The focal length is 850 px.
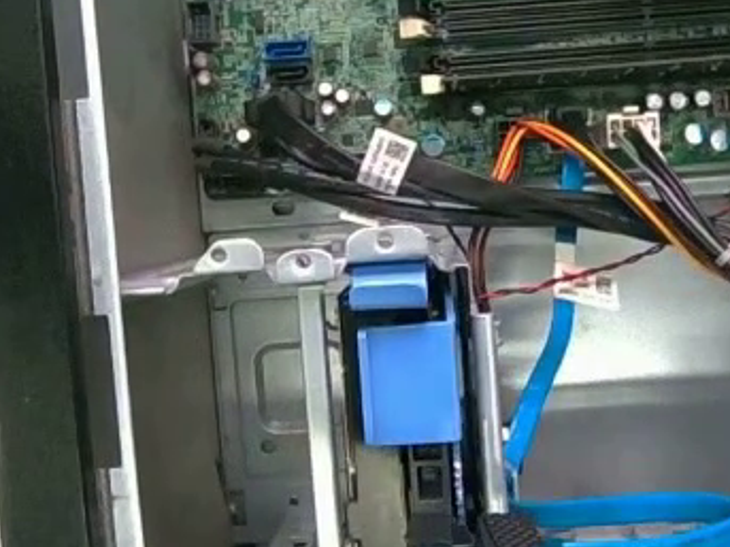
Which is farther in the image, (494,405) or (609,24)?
(609,24)

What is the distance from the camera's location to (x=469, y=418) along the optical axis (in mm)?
194

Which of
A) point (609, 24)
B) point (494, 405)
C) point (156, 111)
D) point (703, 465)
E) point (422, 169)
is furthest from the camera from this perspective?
point (703, 465)

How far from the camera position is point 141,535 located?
0.183 metres

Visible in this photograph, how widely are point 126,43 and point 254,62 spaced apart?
76 mm

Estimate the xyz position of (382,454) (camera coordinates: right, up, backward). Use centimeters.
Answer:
(0.4, -4.0, -19.1)

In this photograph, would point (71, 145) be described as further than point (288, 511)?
No

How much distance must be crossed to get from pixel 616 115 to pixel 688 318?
0.096 meters

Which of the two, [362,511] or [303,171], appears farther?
[303,171]

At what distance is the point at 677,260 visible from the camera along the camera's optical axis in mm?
332

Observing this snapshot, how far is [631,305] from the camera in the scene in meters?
0.335

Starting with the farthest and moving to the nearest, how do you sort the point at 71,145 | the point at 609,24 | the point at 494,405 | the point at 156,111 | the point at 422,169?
the point at 609,24 > the point at 156,111 > the point at 422,169 > the point at 494,405 > the point at 71,145

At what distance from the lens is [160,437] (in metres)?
0.268

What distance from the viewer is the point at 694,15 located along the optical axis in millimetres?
299

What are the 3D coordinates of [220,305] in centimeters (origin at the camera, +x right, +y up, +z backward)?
(-5.8, -1.2, -34.5)

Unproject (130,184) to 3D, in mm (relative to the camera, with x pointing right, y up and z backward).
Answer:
(-69, 27, -252)

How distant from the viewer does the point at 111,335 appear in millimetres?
178

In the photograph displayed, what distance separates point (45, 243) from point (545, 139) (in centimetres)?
16.9

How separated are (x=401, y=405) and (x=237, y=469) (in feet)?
0.594

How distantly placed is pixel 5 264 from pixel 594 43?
22.1 cm

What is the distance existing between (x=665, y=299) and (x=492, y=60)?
0.389 feet

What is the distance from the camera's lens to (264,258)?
7.23 inches

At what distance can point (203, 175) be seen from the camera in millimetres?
314
